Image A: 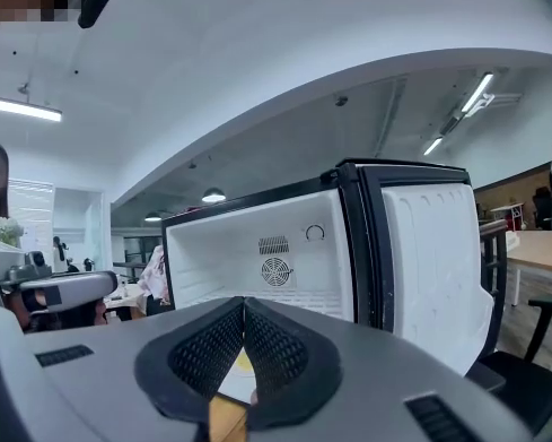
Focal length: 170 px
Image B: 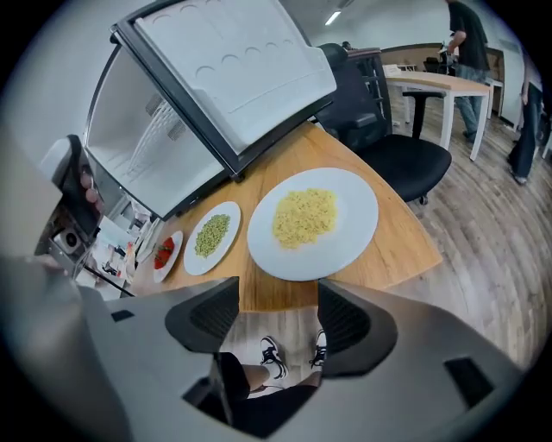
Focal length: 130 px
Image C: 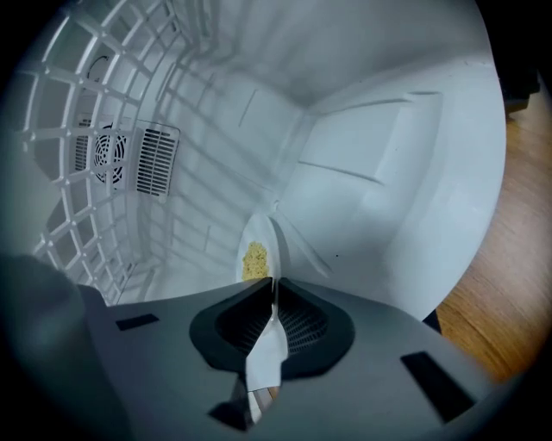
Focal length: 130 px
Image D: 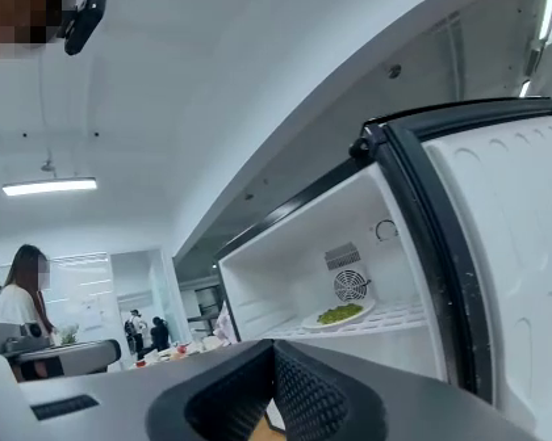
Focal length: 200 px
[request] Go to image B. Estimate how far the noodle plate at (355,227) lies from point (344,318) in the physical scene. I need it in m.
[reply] The distance from point (344,318) to the noodle plate at (355,227) is 0.08 m.
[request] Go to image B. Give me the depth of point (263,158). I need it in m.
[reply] The range from the camera to point (263,158) is 0.33 m.
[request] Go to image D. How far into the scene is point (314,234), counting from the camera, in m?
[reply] The z-distance from the camera to point (314,234) is 0.41 m.
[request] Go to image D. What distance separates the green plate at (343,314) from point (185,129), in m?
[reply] The Euclidean distance from the green plate at (343,314) to point (185,129) measures 3.17 m.
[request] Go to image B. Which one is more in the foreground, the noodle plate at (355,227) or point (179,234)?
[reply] Of the noodle plate at (355,227) and point (179,234), the camera is closer to the noodle plate at (355,227).
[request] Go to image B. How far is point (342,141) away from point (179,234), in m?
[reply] The Euclidean distance from point (342,141) to point (179,234) measures 0.62 m.
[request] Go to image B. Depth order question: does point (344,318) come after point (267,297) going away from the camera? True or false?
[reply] False
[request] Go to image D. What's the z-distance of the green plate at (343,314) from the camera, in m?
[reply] The distance from the camera to the green plate at (343,314) is 0.34 m.
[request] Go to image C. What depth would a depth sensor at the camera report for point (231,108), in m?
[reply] Point (231,108) lies at roughly 0.13 m from the camera.
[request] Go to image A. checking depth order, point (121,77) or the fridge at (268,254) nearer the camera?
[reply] Out of point (121,77) and the fridge at (268,254), closest to the camera is the fridge at (268,254).
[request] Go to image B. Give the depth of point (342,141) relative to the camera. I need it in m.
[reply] The distance between the lens and point (342,141) is 0.41 m.
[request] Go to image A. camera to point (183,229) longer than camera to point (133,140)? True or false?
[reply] False
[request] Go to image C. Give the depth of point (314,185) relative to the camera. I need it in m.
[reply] Looking through the camera, point (314,185) is about 0.12 m away.
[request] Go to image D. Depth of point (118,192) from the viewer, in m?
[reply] The camera sees point (118,192) at a depth of 3.06 m.
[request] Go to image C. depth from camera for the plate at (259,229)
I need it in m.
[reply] In camera coordinates, the plate at (259,229) has a depth of 0.16 m.
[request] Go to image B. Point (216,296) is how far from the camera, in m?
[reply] The camera is separated from point (216,296) by 0.06 m.
